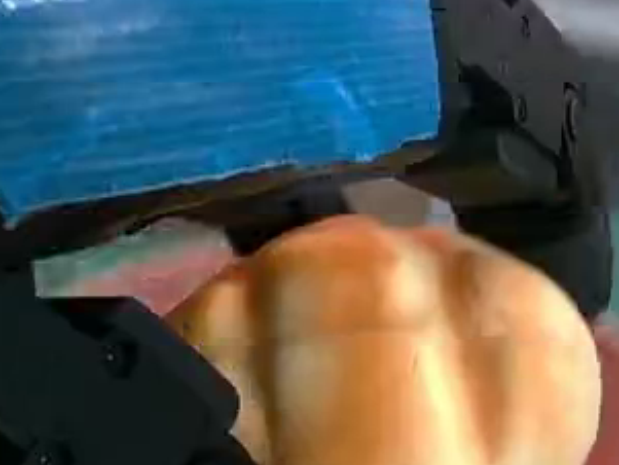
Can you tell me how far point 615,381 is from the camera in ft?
0.721

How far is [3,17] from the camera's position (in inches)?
2.35

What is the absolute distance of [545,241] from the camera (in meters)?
0.129

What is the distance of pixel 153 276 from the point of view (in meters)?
0.234

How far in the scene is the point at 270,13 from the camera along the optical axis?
0.241ft

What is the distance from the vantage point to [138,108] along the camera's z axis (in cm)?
6.6

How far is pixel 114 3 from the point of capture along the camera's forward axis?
0.064 m

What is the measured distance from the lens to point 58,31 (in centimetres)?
6.2
